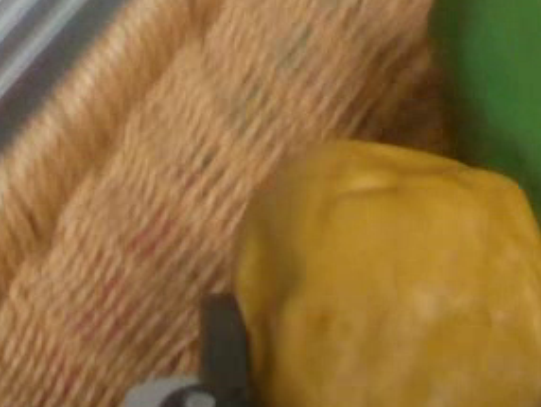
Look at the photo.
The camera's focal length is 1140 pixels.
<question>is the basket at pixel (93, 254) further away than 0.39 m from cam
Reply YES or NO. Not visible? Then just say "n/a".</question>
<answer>NO</answer>
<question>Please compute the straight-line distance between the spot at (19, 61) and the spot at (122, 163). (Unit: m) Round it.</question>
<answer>0.07</answer>
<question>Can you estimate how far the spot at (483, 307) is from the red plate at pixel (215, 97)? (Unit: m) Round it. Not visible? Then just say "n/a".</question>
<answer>n/a</answer>
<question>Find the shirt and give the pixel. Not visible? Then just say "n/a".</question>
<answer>n/a</answer>
